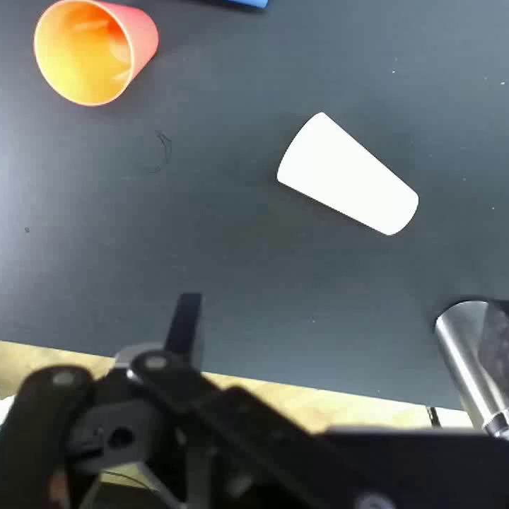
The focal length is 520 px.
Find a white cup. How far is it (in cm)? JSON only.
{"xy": [348, 175], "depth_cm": 61.8}
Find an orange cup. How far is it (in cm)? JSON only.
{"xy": [139, 32], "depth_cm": 51.1}
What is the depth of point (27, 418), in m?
0.095
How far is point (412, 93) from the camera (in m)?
0.593
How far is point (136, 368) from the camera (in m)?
0.113
